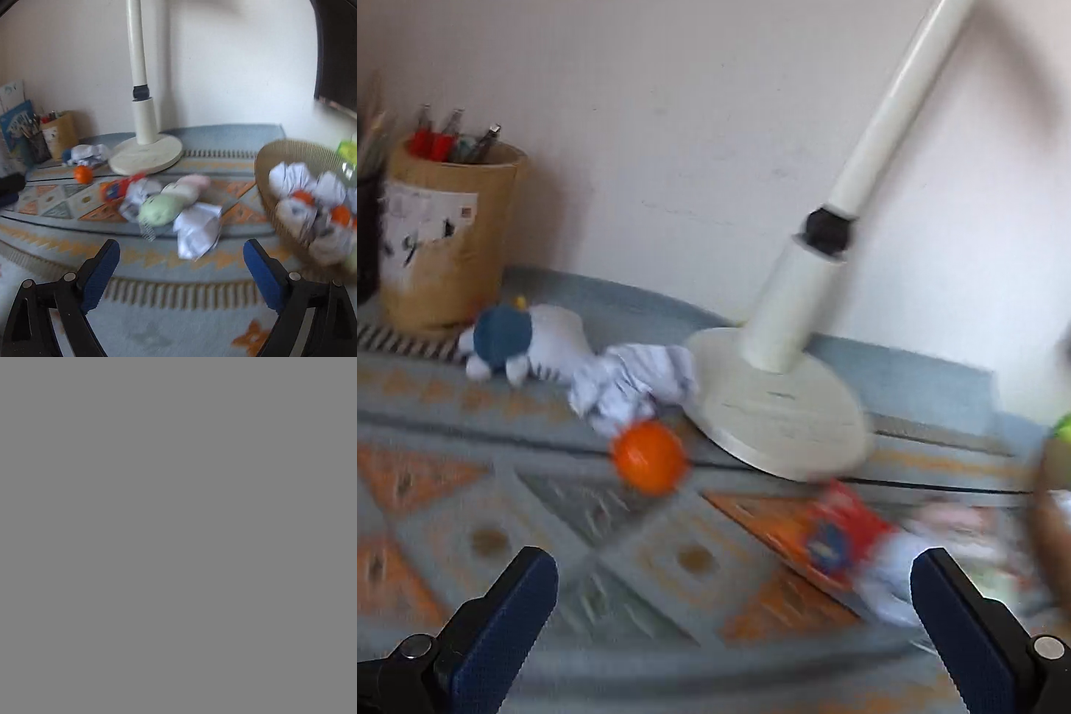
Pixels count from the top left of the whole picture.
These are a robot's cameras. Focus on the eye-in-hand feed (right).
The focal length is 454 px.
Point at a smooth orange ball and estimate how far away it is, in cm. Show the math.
Pixel: (650, 457)
Edges: (636, 424), (665, 497)
Apparent span = √((665 - 636)² + (497 - 424)²) = 79 px
Real span ≈ 4.0 cm
Distance from the camera = focal length × real span / apparent span = 454 × 4.0 / 79 = 23.0 cm
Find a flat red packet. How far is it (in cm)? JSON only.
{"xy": [831, 529], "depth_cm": 22.9}
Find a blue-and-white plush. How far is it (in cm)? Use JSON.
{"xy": [518, 343], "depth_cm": 23.5}
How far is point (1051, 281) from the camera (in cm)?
42.8
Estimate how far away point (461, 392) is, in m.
0.229
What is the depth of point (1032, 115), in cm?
28.7
